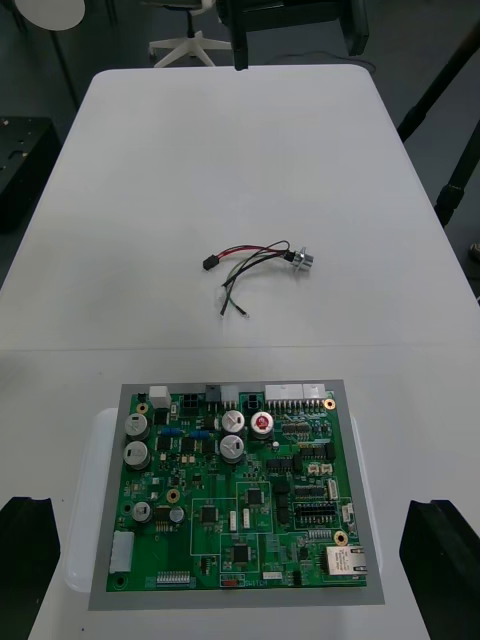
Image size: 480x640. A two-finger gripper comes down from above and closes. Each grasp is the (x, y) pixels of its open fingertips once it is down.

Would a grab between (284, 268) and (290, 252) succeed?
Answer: Yes

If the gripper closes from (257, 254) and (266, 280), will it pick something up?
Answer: No

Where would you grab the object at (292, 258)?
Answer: [[281, 272], [289, 246]]

